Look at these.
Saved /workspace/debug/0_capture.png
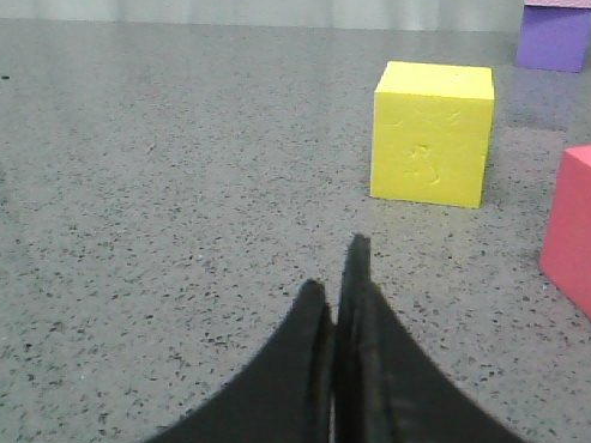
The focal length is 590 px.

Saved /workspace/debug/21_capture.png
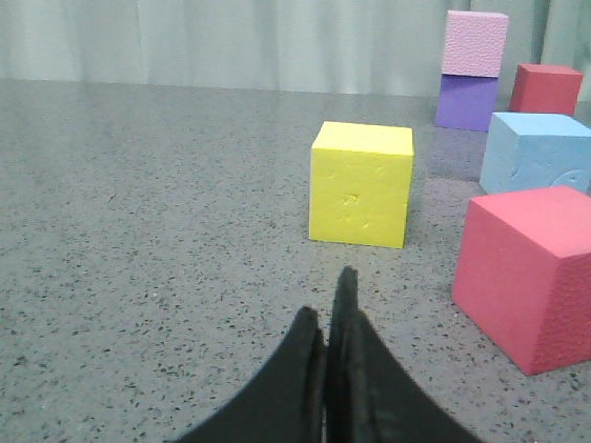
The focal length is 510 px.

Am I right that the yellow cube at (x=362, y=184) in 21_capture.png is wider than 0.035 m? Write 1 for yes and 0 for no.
1
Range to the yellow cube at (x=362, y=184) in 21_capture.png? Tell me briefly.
0.307 m, roughly.
